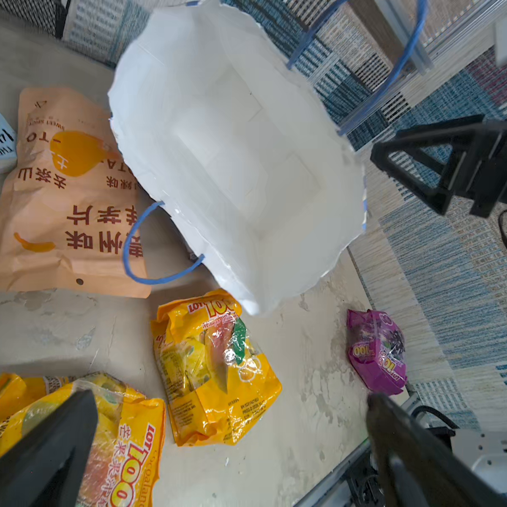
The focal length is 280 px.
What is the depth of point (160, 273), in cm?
40.7
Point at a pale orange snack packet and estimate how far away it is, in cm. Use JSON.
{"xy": [66, 210], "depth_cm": 33.0}
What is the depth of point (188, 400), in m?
0.303
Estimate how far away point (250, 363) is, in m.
0.365
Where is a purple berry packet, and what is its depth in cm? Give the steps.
Position in the image: (373, 336)
Endpoints: (348, 354), (404, 349)
Size in pixels = sqrt((404 - 348)^2 + (354 - 349)^2) = 56 px
True size: about 12.8 cm
Distance = focal length * true size / size in pixels = 280 * 12.8 / 56 = 64.0 cm
